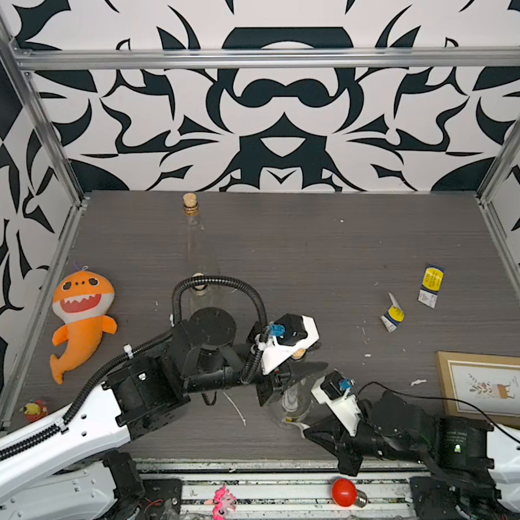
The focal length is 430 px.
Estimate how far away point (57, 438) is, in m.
0.456
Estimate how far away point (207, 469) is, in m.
0.810
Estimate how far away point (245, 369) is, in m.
0.559
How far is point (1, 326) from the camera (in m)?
0.907
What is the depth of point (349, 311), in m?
1.003
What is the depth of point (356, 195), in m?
1.262
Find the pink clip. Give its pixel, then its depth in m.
(224, 502), 0.749 m
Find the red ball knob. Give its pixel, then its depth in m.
(344, 492), 0.737 m
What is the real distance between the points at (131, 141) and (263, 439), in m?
0.787
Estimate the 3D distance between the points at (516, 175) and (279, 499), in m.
0.980
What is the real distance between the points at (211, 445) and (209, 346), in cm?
43.3
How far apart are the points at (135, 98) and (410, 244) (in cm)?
77.7
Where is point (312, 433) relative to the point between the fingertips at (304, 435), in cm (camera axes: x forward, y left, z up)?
-1.9, -1.1, 1.2
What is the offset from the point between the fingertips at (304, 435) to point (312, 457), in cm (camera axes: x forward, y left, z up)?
6.5, -2.1, -7.0
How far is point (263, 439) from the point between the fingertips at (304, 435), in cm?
12.0
